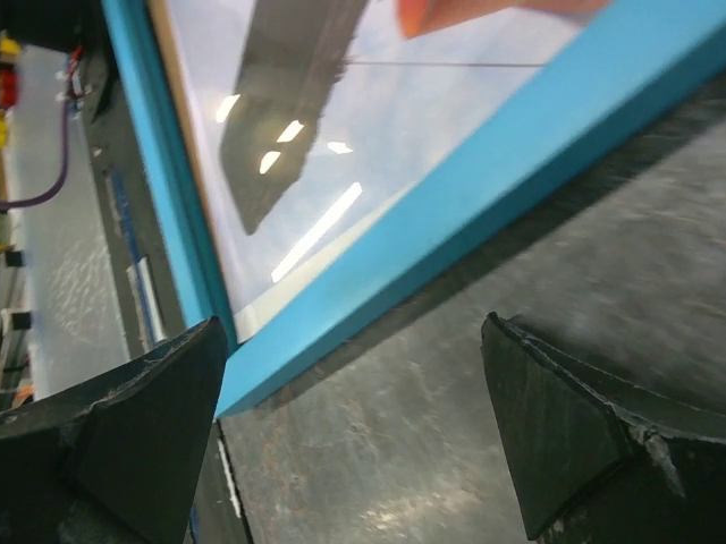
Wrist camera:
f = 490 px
| depth of the point at column 488, row 125 | 5.0 inches |
| nearer to lens (the point at column 115, row 222 / the point at column 226, row 483) | The point at column 226, row 483 |
| the point at column 204, row 88 z-depth | 11.4 inches |
| deeper object, the point at column 353, row 118 vs the point at column 701, row 248 | The point at column 353, row 118 |
| depth to the point at column 213, row 328 | 5.4 inches |
